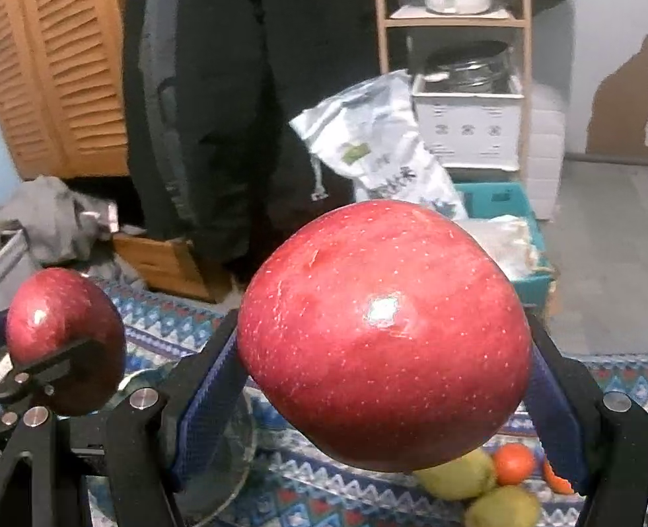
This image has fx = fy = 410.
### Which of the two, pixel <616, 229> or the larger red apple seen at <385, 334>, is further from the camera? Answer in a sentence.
That would be pixel <616, 229>.

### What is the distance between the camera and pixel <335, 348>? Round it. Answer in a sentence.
Pixel <335, 348> sits about 8 centimeters away.

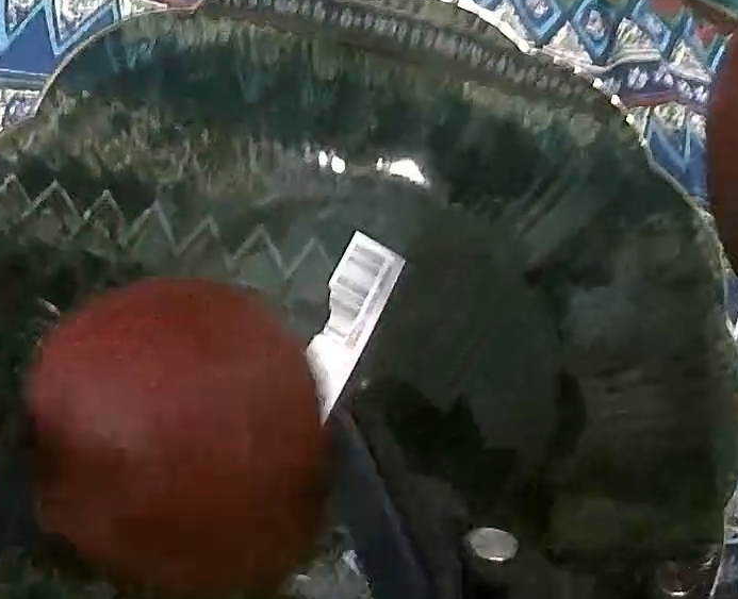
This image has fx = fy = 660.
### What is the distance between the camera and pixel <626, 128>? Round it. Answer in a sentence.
Pixel <626, 128> sits about 21 centimeters away.

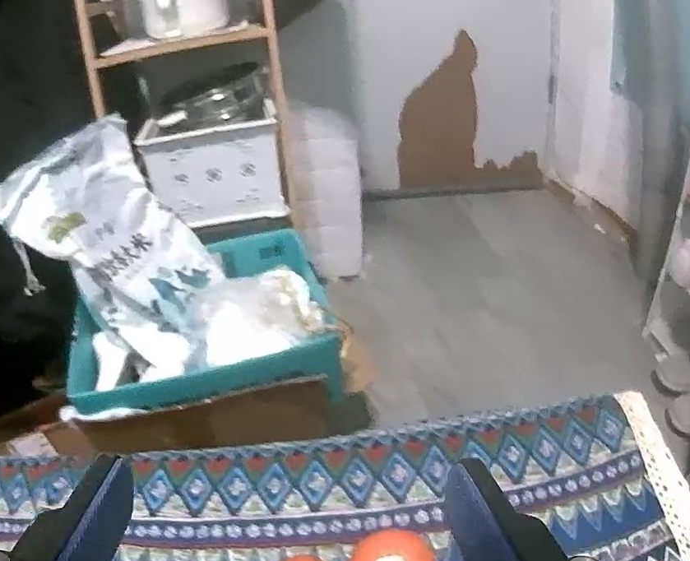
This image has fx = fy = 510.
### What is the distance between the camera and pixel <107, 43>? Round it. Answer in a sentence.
Pixel <107, 43> sits about 80 centimeters away.

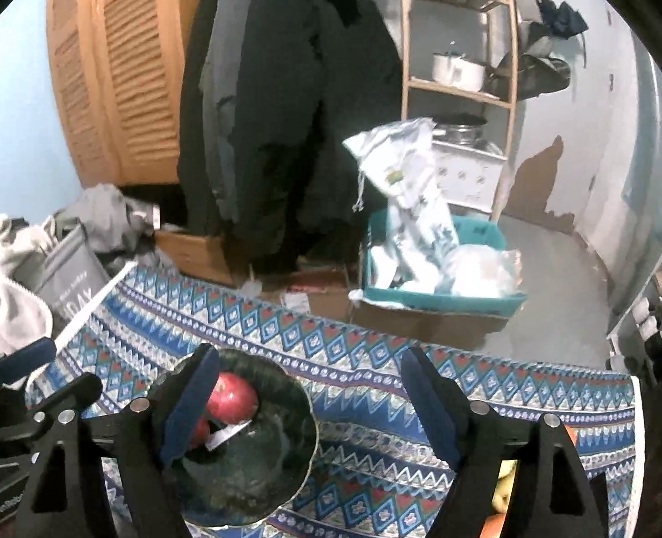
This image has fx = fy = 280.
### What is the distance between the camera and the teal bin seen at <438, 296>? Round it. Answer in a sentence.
The teal bin seen at <438, 296> sits about 49 centimeters away.

